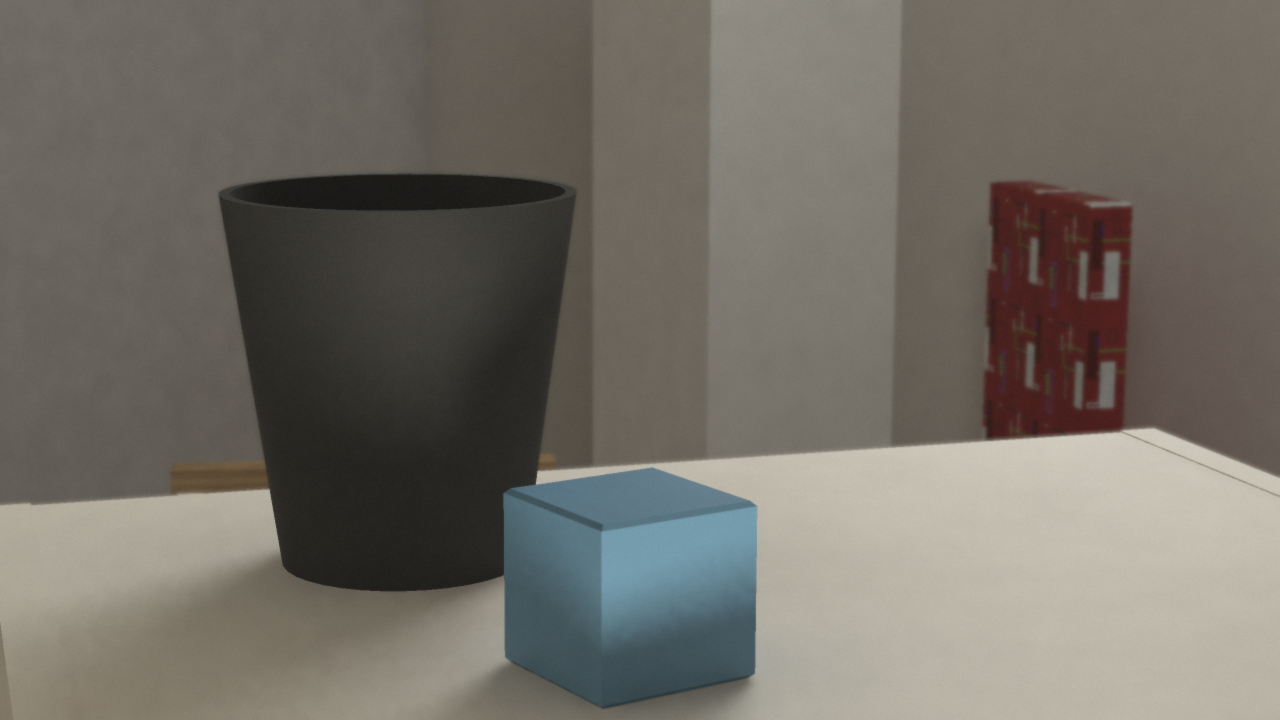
**Question:** Which one is more in the foreground, the surface at 887,449 or the cube at 630,585?
**Answer:** the cube at 630,585

**Question:** What's the camera's distance to the cup at 398,363?
**Answer:** about 557 mm

**Question:** distance from camera to the surface at 335,499?
**Answer:** about 571 mm

**Question:** What's the range from the camera to the surface at 1212,543?
**Answer:** about 625 mm

**Question:** Determine whether the surface at 50,489 is positioned at a distance of less than 1800 mm from the camera.
**Answer:** no

**Question:** Checking: how far is the cube at 630,585 from the cup at 398,363?
**Answer:** about 102 mm

**Question:** Estimate depth: the surface at 1112,430.
**Answer:** about 3456 mm

**Question:** Find the distance between the surface at 311,265 and the camera.
**Answer:** about 553 mm

